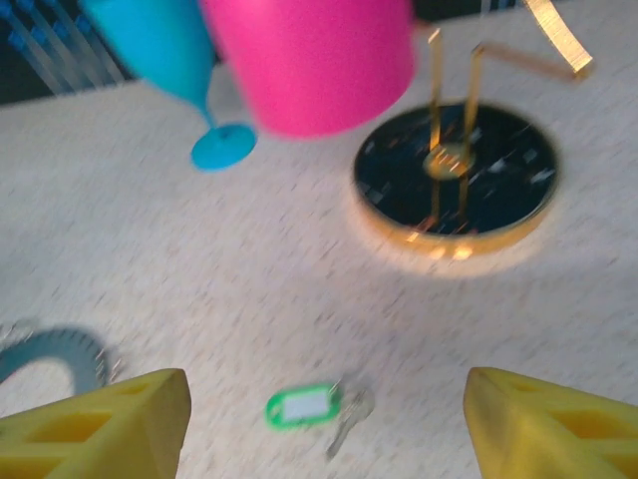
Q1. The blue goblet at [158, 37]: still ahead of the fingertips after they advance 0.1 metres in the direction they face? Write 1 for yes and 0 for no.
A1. 1

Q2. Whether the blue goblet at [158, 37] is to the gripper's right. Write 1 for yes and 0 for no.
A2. 0

